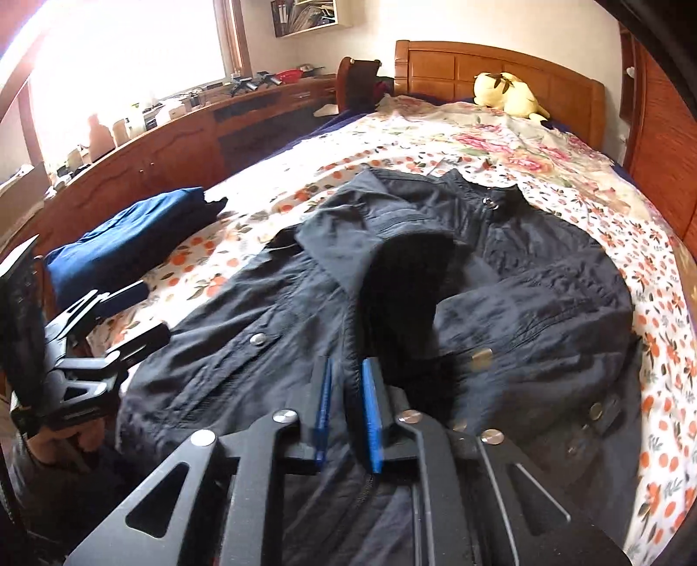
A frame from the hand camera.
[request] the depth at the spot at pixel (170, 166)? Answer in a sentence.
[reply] Seen from the camera, the spot at pixel (170, 166) lies at a depth of 34.4 in.
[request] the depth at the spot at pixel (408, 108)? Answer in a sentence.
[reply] Seen from the camera, the spot at pixel (408, 108) lies at a depth of 46.3 in.
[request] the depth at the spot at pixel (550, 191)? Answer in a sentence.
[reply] Seen from the camera, the spot at pixel (550, 191) lies at a depth of 17.2 in.
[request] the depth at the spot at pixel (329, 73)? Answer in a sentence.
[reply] Seen from the camera, the spot at pixel (329, 73) lies at a depth of 63.3 in.
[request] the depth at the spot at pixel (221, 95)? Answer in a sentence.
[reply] Seen from the camera, the spot at pixel (221, 95) lies at a depth of 45.7 in.
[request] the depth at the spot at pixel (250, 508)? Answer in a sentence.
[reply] Seen from the camera, the spot at pixel (250, 508) lies at a depth of 1.6 in.
